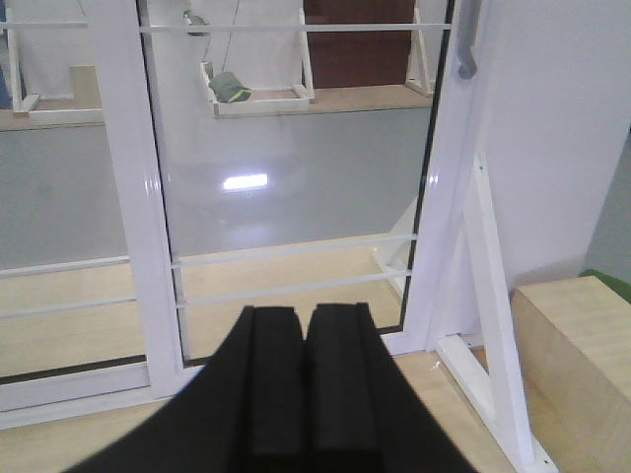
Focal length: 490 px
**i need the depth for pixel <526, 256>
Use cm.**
124.1

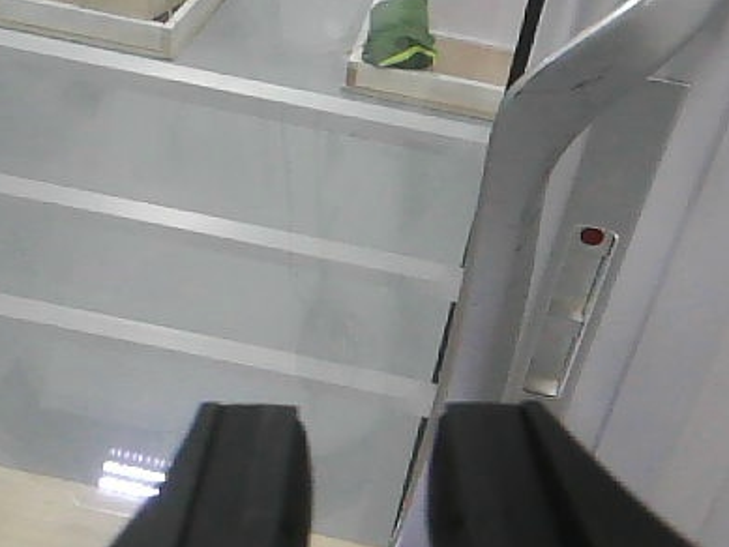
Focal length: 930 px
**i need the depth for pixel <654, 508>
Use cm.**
43.0

